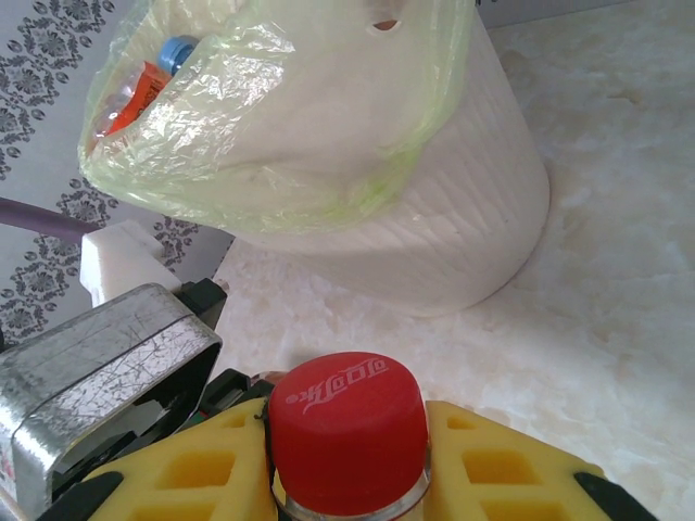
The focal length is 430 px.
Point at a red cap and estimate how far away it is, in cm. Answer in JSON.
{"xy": [349, 420], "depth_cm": 7.2}
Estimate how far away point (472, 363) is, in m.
0.365
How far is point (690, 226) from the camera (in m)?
0.303
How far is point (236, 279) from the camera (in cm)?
66.3
